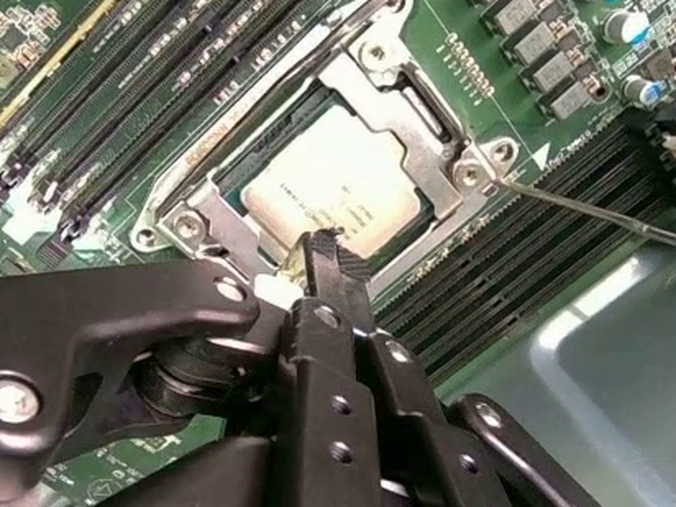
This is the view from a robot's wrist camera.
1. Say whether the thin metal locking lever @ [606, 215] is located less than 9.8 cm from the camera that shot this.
Nope
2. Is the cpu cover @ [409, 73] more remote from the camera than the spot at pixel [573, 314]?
Nope
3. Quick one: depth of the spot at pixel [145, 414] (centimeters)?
11.2 cm
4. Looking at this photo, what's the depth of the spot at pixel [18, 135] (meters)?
0.167 m
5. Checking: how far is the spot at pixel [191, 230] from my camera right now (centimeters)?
18.6 cm
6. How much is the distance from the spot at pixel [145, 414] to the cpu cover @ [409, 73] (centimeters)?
11.8 cm
